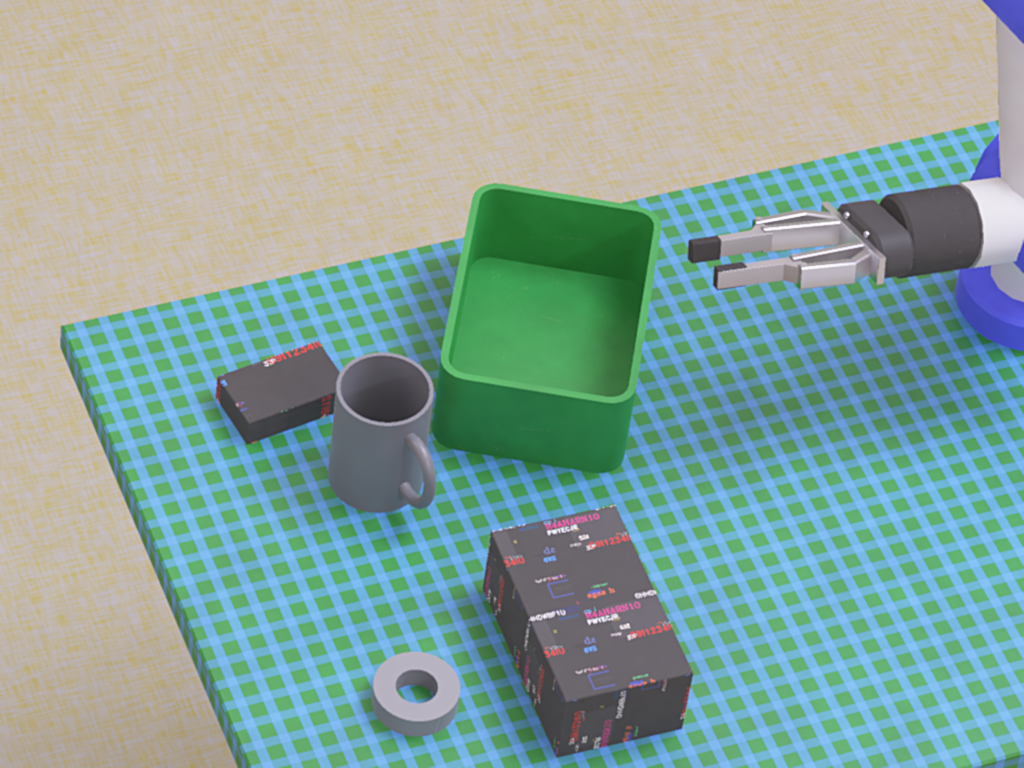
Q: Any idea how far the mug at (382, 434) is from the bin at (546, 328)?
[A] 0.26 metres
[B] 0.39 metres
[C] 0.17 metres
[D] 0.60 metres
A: A
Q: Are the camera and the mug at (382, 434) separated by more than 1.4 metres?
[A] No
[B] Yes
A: B
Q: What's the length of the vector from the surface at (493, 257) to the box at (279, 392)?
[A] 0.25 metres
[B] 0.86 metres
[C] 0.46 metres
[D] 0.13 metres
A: A
